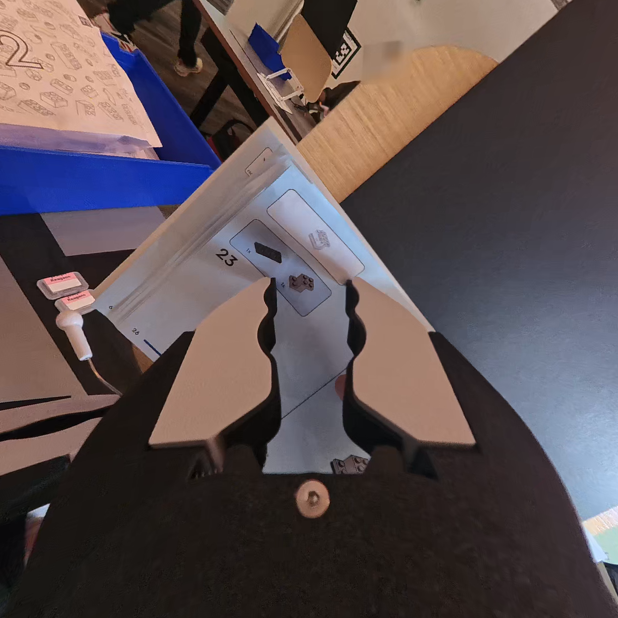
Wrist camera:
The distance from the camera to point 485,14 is 2970 mm.
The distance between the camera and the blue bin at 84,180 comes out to 293 mm.
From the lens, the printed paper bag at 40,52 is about 281 mm away.
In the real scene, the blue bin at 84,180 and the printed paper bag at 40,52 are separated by 133 mm, point to point.
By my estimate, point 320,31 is 1313 mm from the camera.
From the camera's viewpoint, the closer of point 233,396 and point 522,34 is point 233,396.
